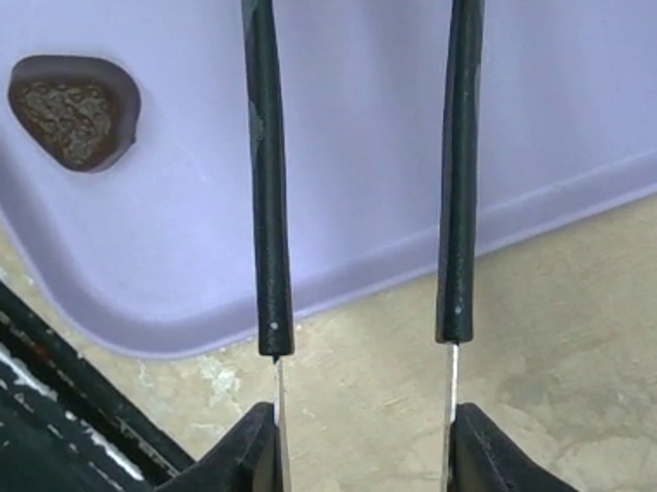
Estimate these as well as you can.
Tapping the purple tray seen at 637,50 on its right edge sends it which way, away from the centre or toward the centre of the image?
toward the centre
To tow the purple tray seen at 637,50 further from the centre of the photo, which side of it should the rope be tied to, left or right?
right
